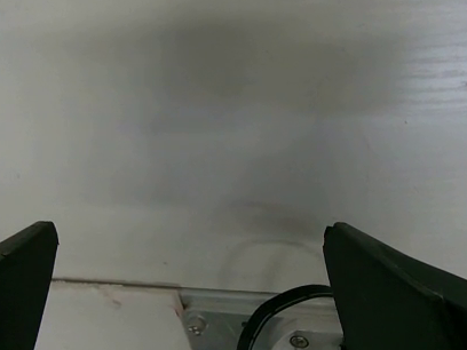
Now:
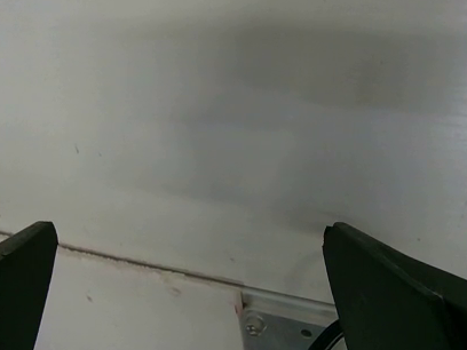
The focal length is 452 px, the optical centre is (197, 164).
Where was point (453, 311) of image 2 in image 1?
on the gripper
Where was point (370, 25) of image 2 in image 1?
[251, 21]
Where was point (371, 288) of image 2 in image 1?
on the gripper
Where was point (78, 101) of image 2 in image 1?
out of view
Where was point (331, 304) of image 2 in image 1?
[262, 293]
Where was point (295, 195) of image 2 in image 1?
[213, 191]
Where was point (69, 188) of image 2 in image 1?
out of view
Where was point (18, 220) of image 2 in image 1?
out of view
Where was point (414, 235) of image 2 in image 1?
[327, 214]
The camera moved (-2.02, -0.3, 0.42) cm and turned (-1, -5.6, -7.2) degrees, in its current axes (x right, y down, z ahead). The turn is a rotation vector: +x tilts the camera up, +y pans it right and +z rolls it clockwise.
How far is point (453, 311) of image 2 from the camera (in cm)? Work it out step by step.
Same point in image 1: it moves with the camera, so can't triangulate
Estimated depth ≈ 7.7 cm
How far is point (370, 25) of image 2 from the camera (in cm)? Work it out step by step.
Same point in image 1: (251, 21)
Lens distortion: small
With the camera's turn undone = (251, 21) rotated by (1, 5.6, 7.2) degrees = (315, 20)
Disparity in x = 315 − 370 = -55 px
Pixels from centre = 315 − 197 = 118 px
Depth = (focal length × move right − pixels from centre × move ahead) / disparity = (452 × (-2.02) − 118 × 0.42) / (-55) = (-913.04 − 49.56) / (-55) = -962.6 / (-55) = 17.5 cm
